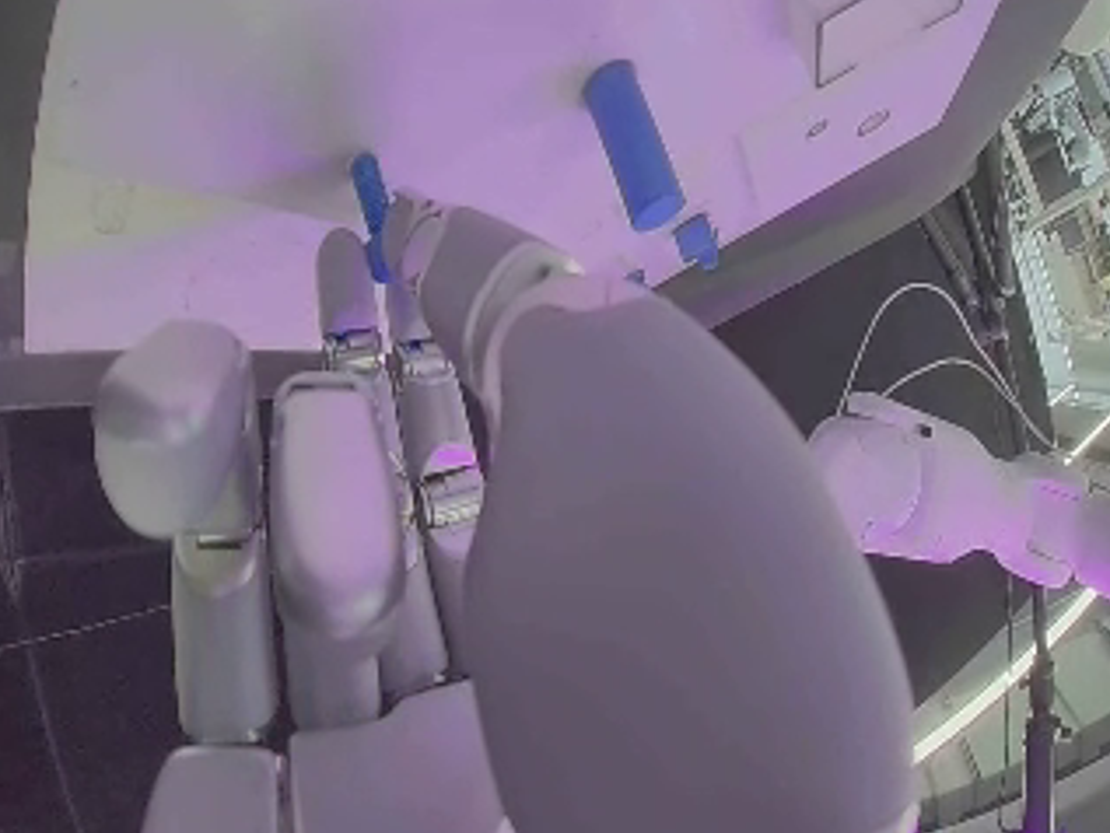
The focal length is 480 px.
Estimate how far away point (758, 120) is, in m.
0.188
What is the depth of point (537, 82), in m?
0.127
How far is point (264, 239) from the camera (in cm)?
15.1
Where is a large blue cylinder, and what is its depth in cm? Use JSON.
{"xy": [646, 176], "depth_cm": 11.8}
